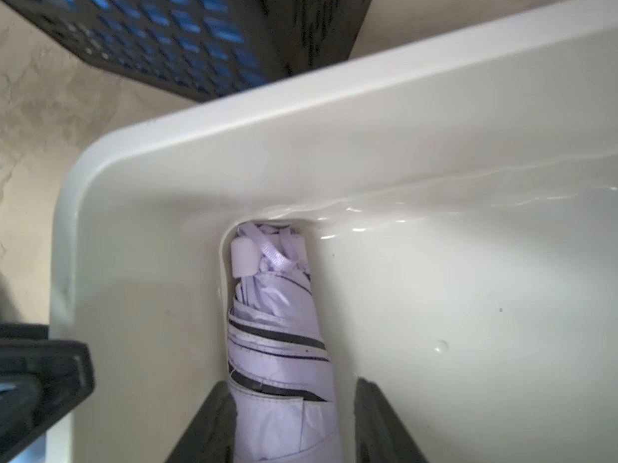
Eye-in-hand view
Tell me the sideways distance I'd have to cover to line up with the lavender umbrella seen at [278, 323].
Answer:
0.011 meters to the left.
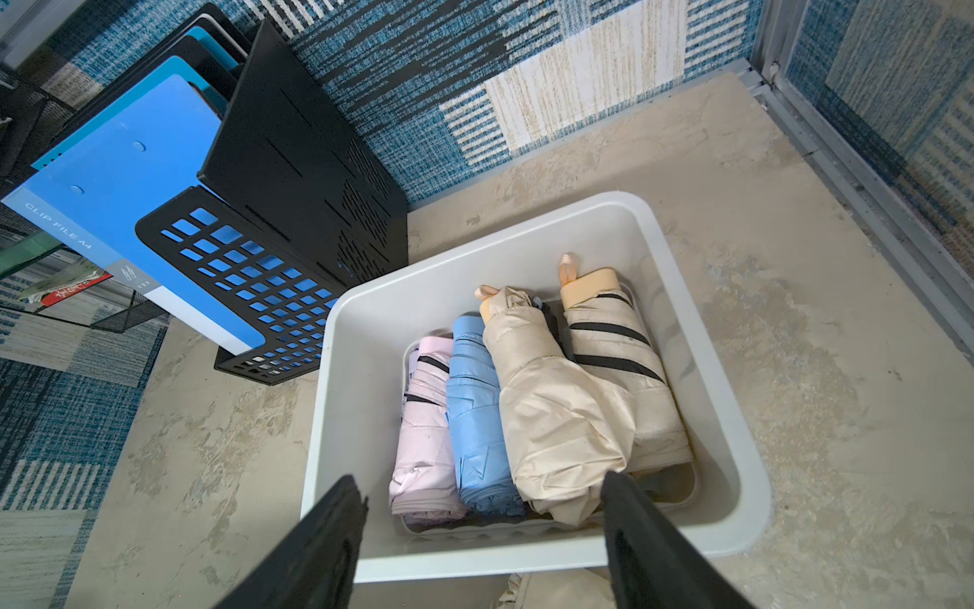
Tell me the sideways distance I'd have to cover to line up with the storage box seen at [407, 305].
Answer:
0.077 meters to the left.
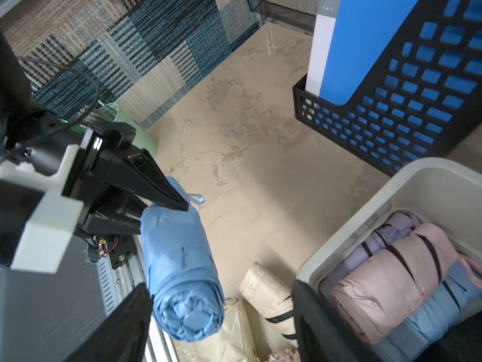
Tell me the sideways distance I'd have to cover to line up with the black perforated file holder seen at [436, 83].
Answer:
0.226 meters to the right.
